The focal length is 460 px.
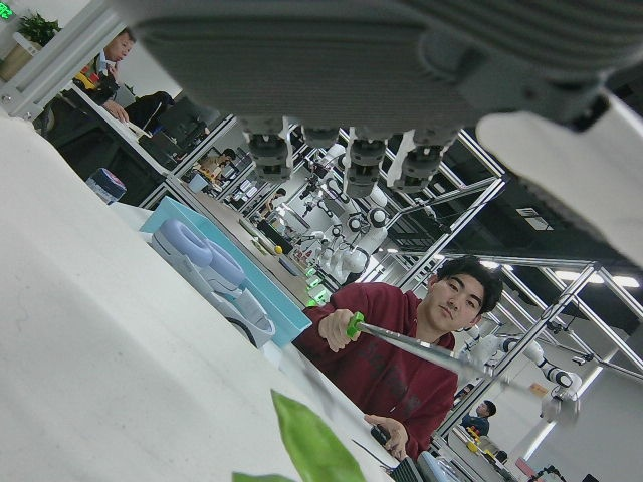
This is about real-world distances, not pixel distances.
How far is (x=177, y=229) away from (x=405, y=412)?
0.932 m

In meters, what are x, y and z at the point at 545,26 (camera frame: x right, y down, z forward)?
(0.030, -0.029, 0.063)

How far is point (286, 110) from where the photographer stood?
9.5 cm

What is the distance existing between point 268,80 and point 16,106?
1.951 ft

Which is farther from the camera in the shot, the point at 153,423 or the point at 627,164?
the point at 153,423

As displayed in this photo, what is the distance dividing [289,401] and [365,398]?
115.6 centimetres

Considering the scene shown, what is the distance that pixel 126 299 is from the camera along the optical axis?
0.353 meters

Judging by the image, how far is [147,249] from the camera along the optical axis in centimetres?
50.3

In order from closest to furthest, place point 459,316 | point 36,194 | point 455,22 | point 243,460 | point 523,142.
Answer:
point 455,22 → point 523,142 → point 243,460 → point 36,194 → point 459,316

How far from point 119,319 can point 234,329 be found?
8.37 inches

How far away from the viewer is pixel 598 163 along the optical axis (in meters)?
0.081

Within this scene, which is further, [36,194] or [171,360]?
[36,194]

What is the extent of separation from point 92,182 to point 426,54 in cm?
65.9

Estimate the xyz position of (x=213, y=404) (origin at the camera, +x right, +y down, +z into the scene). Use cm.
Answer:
(-7.6, 11.5, 32.2)

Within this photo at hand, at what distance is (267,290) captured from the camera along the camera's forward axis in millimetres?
933

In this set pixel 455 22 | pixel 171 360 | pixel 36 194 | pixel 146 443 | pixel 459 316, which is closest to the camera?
pixel 455 22

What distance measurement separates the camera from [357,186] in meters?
0.235

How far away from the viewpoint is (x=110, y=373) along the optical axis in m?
0.253

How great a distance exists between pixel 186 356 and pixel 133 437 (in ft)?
0.424

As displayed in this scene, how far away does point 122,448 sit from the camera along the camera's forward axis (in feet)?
0.694

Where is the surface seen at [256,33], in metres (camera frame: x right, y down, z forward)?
(-0.011, -0.034, 0.076)

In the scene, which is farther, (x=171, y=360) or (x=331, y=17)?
(x=171, y=360)

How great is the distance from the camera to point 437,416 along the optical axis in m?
1.306
